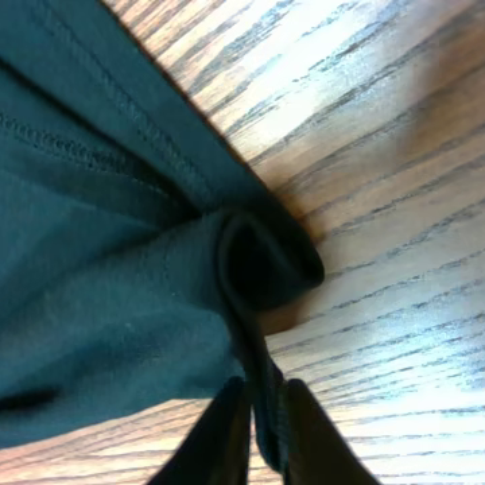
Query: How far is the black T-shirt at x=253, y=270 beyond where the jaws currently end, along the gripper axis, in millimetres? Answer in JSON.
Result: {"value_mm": 42}
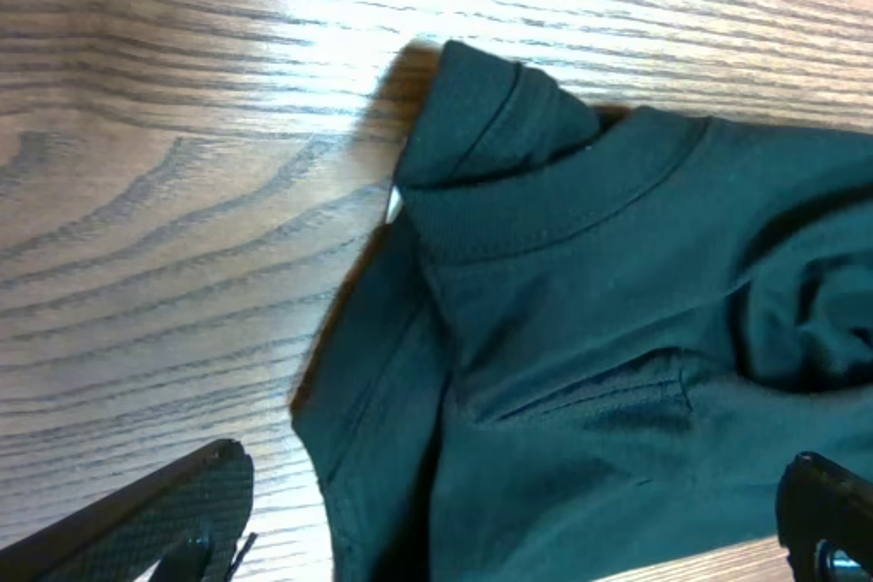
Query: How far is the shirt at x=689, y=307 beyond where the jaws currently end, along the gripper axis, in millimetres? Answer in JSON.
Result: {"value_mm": 109}
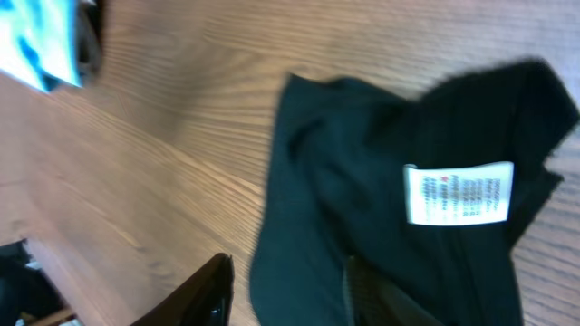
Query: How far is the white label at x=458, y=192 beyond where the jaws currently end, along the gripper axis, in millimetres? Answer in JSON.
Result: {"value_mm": 86}
